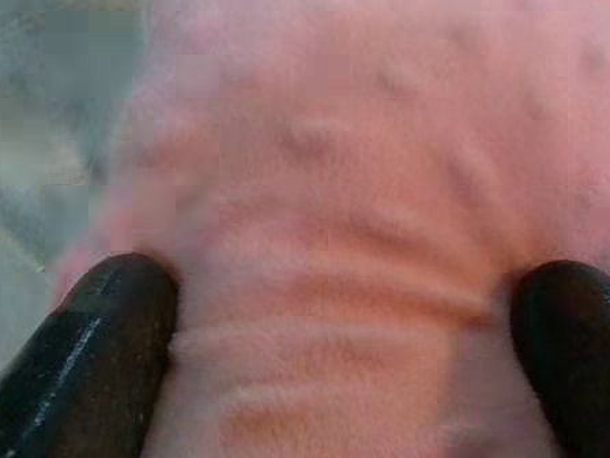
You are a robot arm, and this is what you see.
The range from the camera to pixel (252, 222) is 90 millimeters.
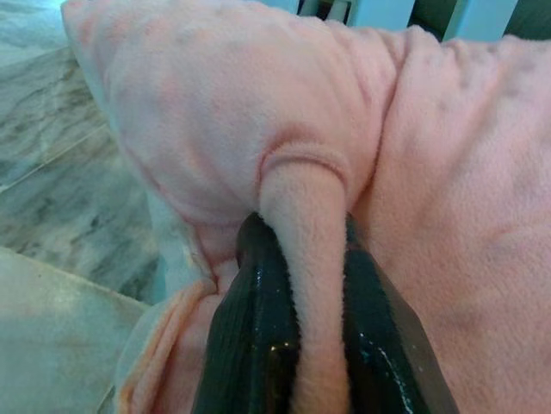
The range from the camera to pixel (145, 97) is 96 millimeters.
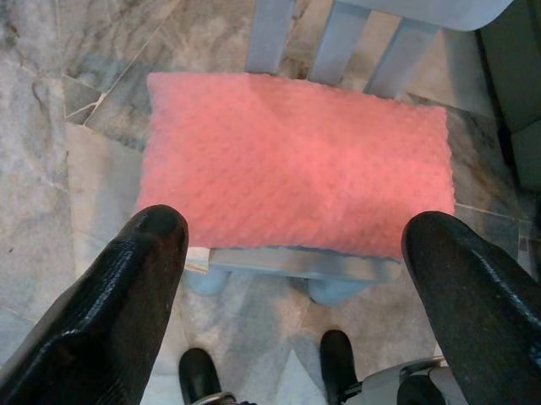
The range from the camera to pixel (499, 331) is 64 millimeters.
